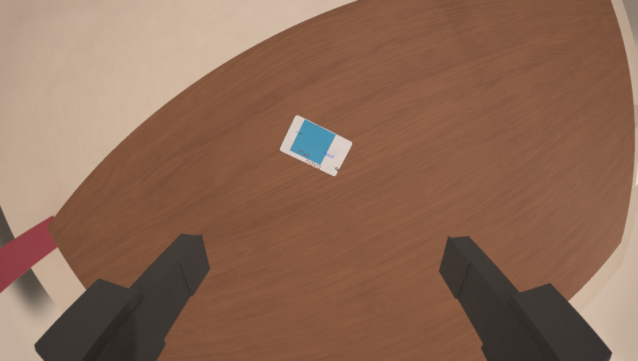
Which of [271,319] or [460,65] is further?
[271,319]

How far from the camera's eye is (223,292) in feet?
1.345

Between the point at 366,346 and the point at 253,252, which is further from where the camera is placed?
the point at 366,346

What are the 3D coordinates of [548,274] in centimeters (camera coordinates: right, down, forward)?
(63.5, 26.1, 43.9)

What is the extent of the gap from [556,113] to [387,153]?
386mm

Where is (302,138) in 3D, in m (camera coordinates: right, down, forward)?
(-0.022, -0.057, 0.331)

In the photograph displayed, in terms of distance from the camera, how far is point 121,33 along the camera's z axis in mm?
1028

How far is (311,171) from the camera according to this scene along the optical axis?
13.59 inches

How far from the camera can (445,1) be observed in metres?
0.271

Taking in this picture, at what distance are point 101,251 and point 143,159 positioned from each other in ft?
0.940

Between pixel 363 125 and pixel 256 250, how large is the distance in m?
0.254

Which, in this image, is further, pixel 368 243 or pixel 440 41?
pixel 368 243

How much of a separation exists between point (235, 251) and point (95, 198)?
0.318 metres

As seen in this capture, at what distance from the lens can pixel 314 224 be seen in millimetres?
369

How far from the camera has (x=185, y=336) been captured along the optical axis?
0.458m

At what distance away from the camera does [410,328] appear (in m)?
0.450

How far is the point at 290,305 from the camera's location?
41.9cm
